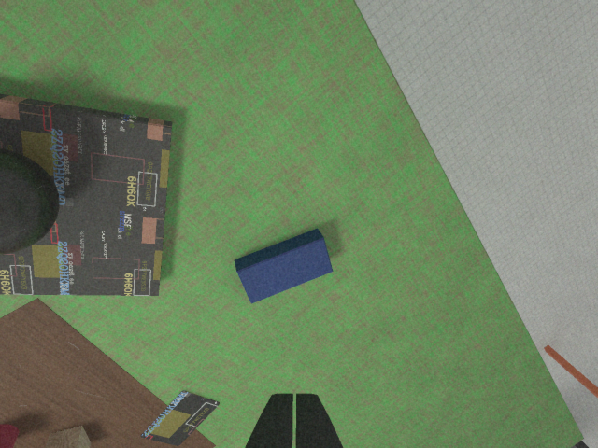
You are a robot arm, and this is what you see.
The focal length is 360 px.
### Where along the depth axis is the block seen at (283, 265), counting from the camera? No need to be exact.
~352 mm

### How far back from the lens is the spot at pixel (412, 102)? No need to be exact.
~1230 mm

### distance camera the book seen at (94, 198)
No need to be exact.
~280 mm

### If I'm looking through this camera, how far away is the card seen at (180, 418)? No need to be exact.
~440 mm

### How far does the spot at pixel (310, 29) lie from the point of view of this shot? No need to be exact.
~284 mm

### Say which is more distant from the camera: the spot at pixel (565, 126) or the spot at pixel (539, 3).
The spot at pixel (565, 126)

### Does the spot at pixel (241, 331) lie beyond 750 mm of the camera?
Nope

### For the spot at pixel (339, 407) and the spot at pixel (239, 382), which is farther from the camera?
The spot at pixel (339, 407)

